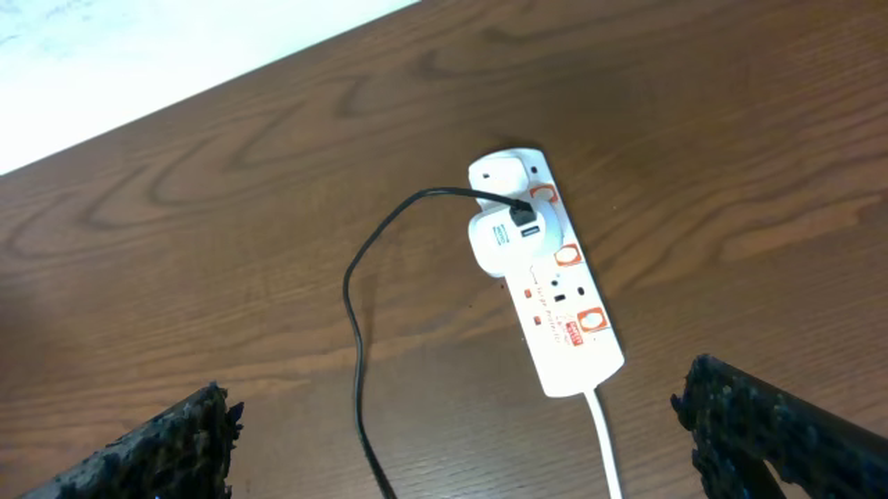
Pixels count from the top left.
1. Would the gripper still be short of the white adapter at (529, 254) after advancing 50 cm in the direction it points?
no
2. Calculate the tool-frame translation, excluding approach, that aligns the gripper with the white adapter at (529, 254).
Move the gripper 65 mm right and 73 mm down.
